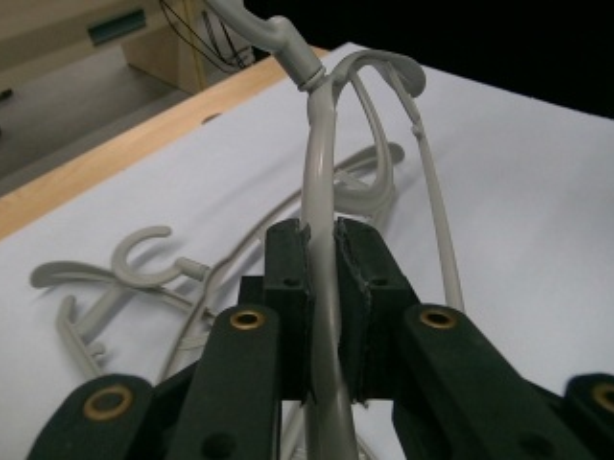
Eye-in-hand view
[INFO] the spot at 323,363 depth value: 8.4 centimeters
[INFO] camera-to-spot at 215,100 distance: 56.2 centimeters
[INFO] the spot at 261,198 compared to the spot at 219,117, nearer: the spot at 261,198
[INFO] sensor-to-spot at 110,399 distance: 5.7 centimeters
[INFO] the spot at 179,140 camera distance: 46.9 centimeters
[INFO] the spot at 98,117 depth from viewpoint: 163.5 centimeters
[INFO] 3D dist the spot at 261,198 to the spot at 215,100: 23.4 centimeters
